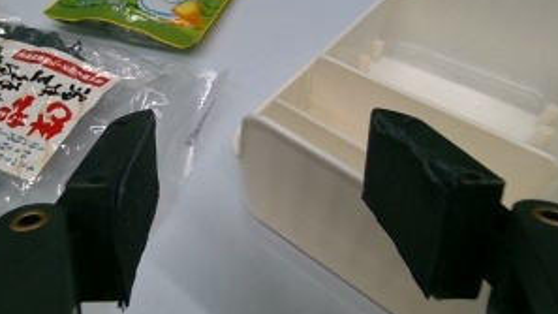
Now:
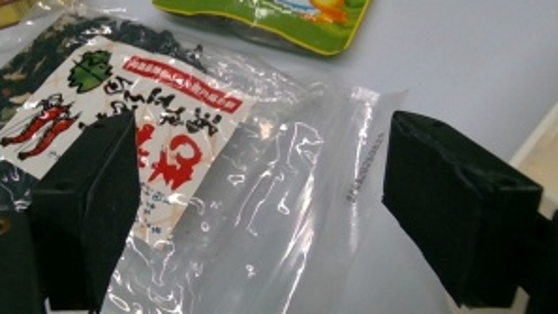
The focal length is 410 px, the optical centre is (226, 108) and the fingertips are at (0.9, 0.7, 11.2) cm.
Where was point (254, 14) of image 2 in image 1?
[126, 19]
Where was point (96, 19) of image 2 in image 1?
out of view
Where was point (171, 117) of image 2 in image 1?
[50, 90]
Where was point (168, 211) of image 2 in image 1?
[41, 155]
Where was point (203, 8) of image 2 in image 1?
[86, 15]
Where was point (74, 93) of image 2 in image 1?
out of view
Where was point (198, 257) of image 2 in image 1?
[61, 184]
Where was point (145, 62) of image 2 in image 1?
[31, 53]
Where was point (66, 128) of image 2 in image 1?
out of view
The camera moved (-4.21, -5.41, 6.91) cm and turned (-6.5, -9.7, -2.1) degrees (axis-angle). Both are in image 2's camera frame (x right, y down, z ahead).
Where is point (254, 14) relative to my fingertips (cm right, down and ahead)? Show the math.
Match in image 1: (126, 19)
Lens distortion: small
Without the rotation = (126, 19) rotated by (6.5, 9.7, 2.1) degrees = (200, -31)
Disparity in x = 200 - 254 = -54 px
Pixels from centre = 200 - 226 = -26 px
Depth = (focal length × move right - pixels from centre × move ahead) / disparity = (410 × (-4.21) - (-26) × 6.91) / (-54) = (-1726.1 - (-179.66)) / (-54) = -1546.44 / (-54) = 28.6 cm
Right of the camera = (x - centre x) × depth / focal length = (254 - 226) × 28.6 / 410 = 2.0 cm
Down from the camera = (y - centre y) × depth / focal length = (14 - 108) × 28.6 / 410 = -6.6 cm
Offset = (right, down, depth) - fingertips = (2.0, -6.6, 28.6) - (0.9, 0.7, 11.2) = (1.1, -7.3, 17.4) cm
Is that point where the fingertips would close? no
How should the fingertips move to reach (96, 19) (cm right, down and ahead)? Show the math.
Match in image 1: out of view, so can't triangulate
Depth ≈ 29.0 cm
Right of the camera = (x - centre x) × depth / focal length = (96 - 226) × 29.0 / 410 = -9.2 cm
Down from the camera = (y - centre y) × depth / focal length = (19 - 108) × 29.0 / 410 = -6.3 cm
Offset = (right, down, depth) - fingertips = (-9.2, -6.3, 29.0) - (0.9, 0.7, 11.2) = (-10.1, -7.0, 17.8) cm
Is that point where the fingertips would close? no
